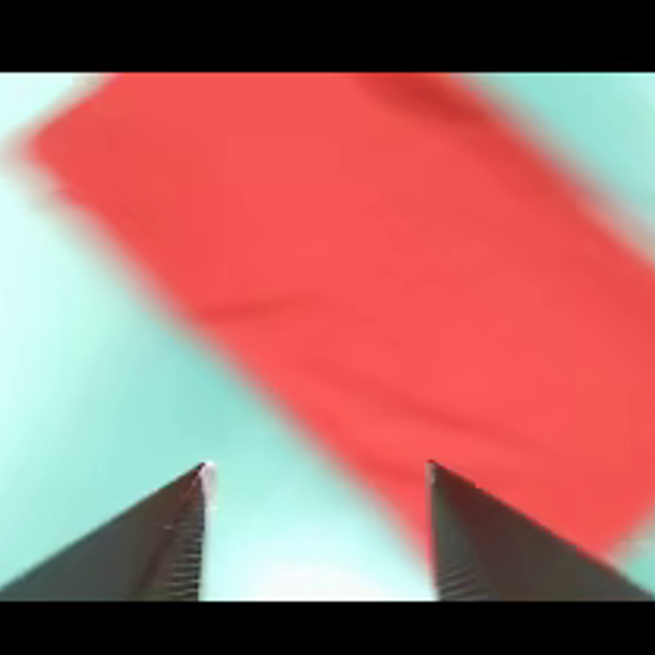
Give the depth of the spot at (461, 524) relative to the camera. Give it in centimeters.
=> About 13.6 centimeters from the camera.
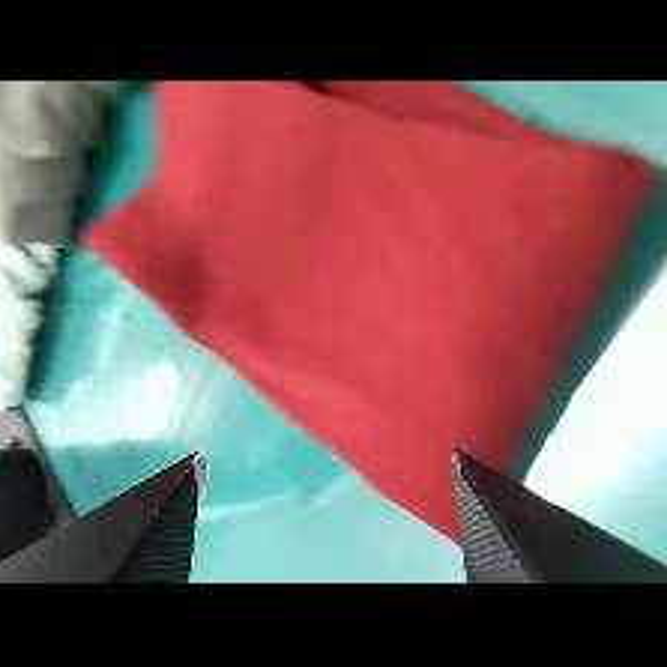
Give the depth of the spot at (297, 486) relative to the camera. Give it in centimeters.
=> About 40.9 centimeters from the camera.
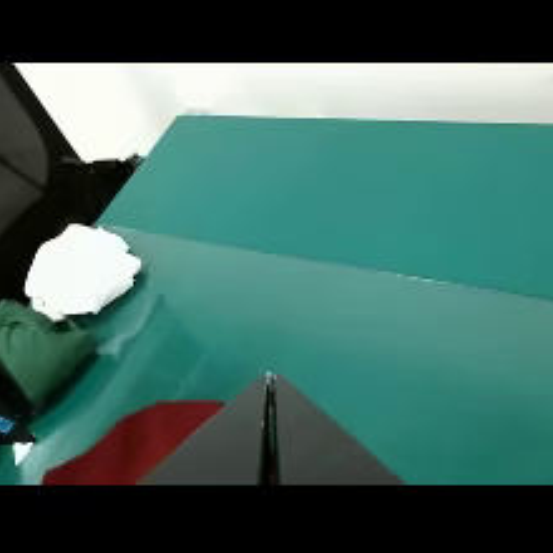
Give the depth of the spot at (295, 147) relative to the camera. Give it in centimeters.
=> About 106.4 centimeters from the camera.
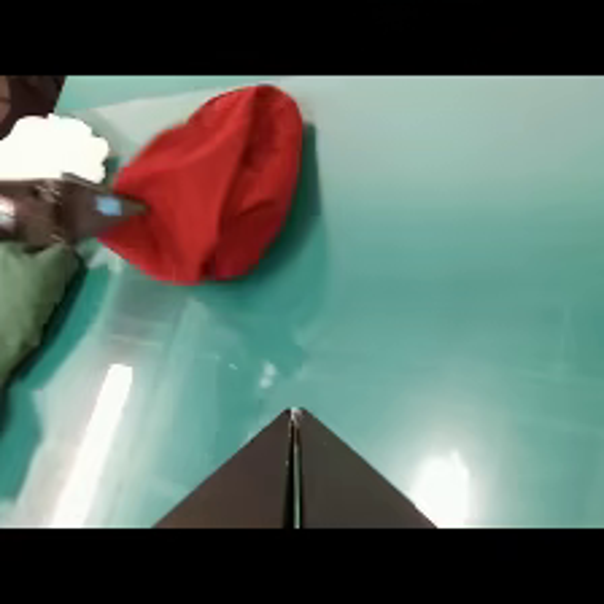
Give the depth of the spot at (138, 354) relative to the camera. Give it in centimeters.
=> About 69.5 centimeters from the camera.
